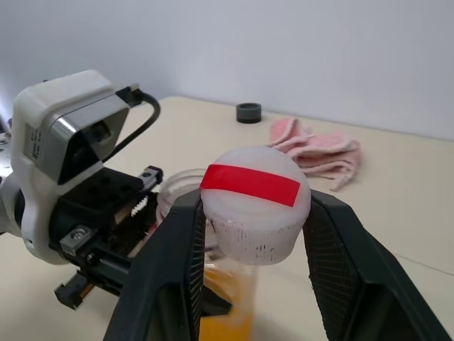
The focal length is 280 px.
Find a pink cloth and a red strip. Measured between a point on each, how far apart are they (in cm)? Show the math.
Pink cloth: pixel (331, 156), depth ≈ 45.2 cm
Red strip: pixel (252, 182), depth ≈ 8.6 cm
Offset across the image ≈ 16.7 cm
Depth offset = 45.2 - 8.6 = 36.6 cm
Distance = √(offset across the image² + depth offset²) = √(16.7² + 36.6²) = 40.2 cm
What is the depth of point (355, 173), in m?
0.46
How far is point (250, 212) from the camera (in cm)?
8.1
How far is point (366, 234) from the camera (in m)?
0.07
